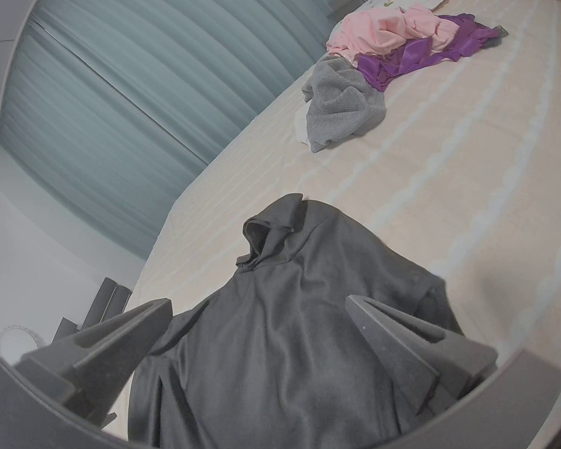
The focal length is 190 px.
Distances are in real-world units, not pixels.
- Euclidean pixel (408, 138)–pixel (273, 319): 26.8 cm
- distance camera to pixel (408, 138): 20.7 cm
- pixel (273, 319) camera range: 19.5 cm
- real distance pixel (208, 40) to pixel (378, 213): 153.6 cm
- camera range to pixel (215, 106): 120.7 cm
